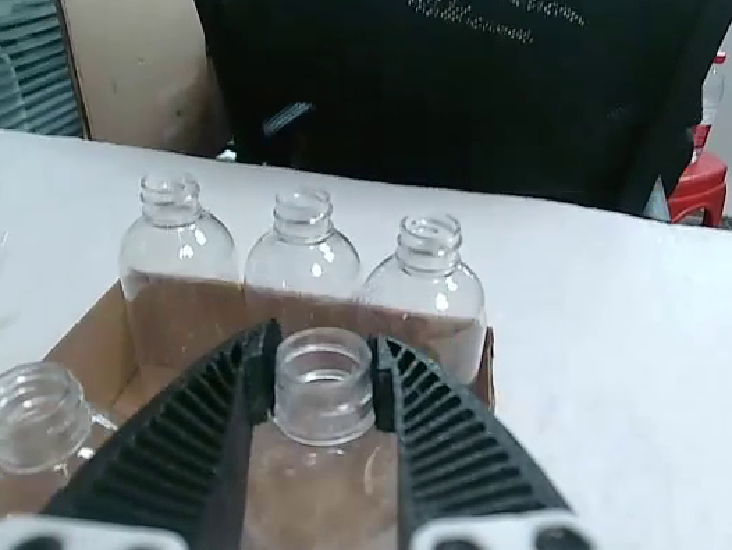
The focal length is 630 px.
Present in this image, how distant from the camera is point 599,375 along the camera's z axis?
11.72 inches

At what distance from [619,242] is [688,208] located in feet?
3.38

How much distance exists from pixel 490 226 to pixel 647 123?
0.758 ft

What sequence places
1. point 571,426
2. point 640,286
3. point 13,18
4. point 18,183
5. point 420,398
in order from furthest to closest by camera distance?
point 13,18
point 18,183
point 640,286
point 571,426
point 420,398

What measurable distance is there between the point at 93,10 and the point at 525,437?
3.491ft

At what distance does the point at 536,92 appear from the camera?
1.742 ft

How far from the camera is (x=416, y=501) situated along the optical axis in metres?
0.09

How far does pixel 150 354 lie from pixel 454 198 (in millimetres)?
259

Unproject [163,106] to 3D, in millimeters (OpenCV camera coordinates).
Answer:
(-418, -347, 1279)

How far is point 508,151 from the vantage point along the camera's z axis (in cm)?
58.4

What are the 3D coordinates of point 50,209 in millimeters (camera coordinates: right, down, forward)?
(-207, -43, 408)

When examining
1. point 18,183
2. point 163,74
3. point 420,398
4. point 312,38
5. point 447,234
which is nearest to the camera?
point 420,398

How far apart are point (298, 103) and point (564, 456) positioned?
44.9cm

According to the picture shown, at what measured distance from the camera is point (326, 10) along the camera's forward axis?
51.2 centimetres

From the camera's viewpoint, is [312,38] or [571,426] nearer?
[571,426]

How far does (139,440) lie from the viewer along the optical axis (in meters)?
0.10

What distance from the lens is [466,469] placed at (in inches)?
3.77

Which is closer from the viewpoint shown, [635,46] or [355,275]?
[355,275]

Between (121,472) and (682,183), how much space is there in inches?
52.50

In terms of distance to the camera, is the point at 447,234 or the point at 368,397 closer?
the point at 368,397

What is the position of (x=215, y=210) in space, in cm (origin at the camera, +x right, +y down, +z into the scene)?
(-10.0, -4.3, 41.4)

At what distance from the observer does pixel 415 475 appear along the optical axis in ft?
0.32

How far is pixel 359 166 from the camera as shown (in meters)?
0.64
